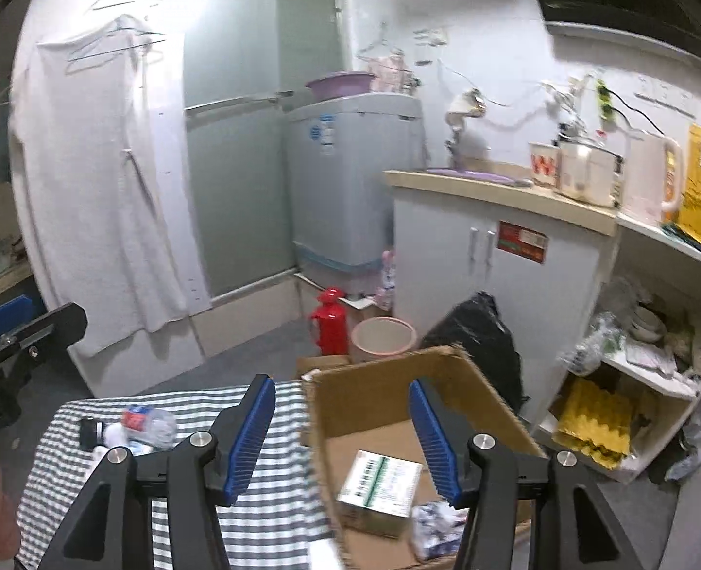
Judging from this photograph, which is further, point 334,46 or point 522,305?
point 334,46

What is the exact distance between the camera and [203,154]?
107.1cm

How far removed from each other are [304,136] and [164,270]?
771 millimetres

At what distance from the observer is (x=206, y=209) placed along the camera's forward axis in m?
1.16

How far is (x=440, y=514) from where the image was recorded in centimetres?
25.1

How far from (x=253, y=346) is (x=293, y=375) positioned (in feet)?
1.05

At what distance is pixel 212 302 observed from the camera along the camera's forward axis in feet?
4.26

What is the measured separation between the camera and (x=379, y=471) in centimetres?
29.7

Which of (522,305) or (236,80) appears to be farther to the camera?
(236,80)

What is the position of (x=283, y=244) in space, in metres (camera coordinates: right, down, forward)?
(-0.331, -0.202, 1.460)

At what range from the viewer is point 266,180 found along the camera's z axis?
1.29 meters

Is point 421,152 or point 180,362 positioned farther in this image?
point 180,362

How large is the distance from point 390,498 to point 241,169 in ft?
4.29

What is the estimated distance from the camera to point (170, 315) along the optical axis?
111.4 cm

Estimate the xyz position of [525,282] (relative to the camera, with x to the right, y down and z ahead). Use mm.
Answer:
(475, -13, 717)

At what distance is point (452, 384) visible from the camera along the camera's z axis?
431 mm

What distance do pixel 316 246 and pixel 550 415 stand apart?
1.14 meters

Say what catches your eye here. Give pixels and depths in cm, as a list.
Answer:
- cardboard box (440,367): 42.4 cm
- crumpled packet (435,527): 25.0 cm
- medicine carton (379,484): 28.1 cm
